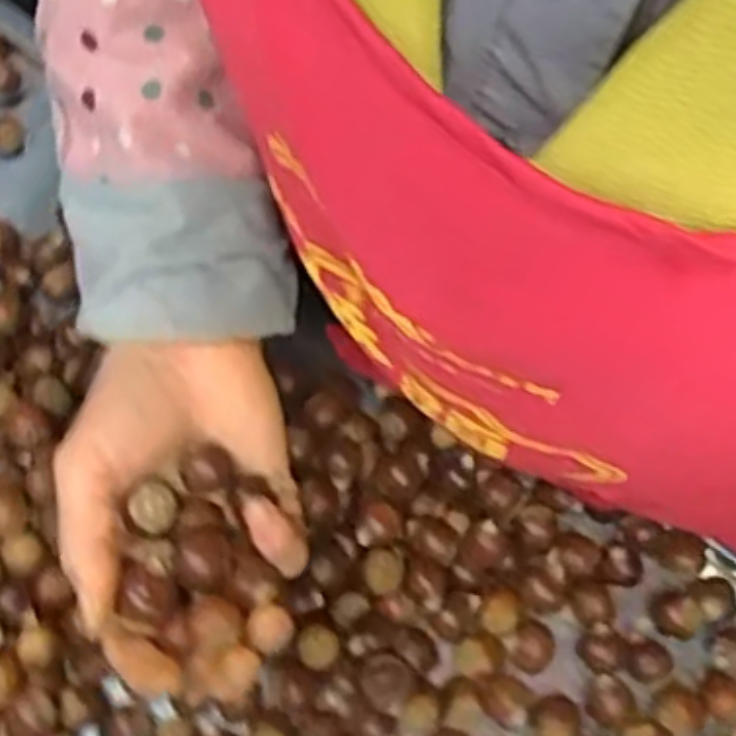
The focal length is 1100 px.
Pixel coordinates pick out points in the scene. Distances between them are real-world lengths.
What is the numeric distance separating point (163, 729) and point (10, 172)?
0.32 meters

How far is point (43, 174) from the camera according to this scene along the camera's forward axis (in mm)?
609

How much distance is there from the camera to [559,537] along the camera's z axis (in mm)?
546

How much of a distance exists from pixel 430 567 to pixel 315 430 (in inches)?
3.34

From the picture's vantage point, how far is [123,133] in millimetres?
421

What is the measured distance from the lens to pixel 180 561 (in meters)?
0.41

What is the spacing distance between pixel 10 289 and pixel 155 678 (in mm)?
243

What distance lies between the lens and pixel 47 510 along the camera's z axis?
1.622ft

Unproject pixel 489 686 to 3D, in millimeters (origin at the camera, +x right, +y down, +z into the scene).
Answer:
(53, 143, 519)

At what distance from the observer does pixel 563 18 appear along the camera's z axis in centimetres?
20.6

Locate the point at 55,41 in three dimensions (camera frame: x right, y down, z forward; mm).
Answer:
(-128, -134, 432)

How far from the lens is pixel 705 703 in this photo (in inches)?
21.02

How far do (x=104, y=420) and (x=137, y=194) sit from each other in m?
0.09

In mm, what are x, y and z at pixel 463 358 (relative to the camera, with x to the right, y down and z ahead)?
(26, -3, 302)

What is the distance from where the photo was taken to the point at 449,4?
22.2cm

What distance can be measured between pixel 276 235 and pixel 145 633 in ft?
0.54

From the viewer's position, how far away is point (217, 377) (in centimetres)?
43.6
